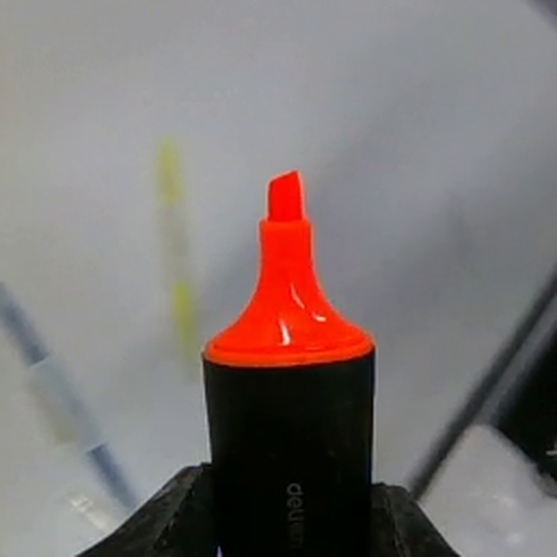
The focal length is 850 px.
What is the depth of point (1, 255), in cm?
41.0
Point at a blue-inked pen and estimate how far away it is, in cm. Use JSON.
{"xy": [74, 422], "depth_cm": 39.3}
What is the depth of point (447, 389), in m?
0.48
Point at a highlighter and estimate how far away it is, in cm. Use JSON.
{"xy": [290, 368], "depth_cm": 12.7}
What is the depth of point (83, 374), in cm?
40.3
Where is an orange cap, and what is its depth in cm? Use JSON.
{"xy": [290, 324], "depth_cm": 13.0}
